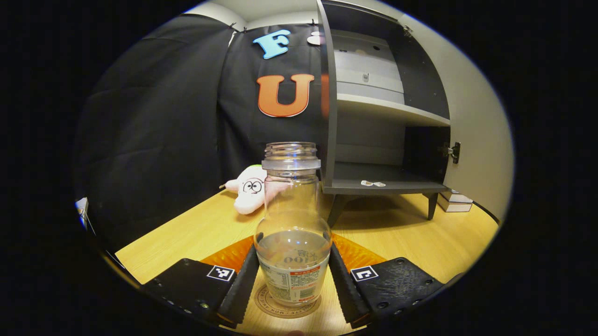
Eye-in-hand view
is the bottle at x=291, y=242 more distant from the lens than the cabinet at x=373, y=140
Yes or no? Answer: No.
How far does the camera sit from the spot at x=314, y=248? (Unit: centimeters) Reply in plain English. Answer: From the viewpoint of this photo, the spot at x=314, y=248 is 9 centimeters away.
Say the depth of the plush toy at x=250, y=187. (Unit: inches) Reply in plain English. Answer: Seen from the camera, the plush toy at x=250, y=187 lies at a depth of 17 inches.
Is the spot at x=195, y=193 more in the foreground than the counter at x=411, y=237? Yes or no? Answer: No.
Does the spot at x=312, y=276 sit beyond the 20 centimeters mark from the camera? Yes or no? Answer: No.
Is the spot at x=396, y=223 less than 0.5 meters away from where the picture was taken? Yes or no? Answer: Yes.
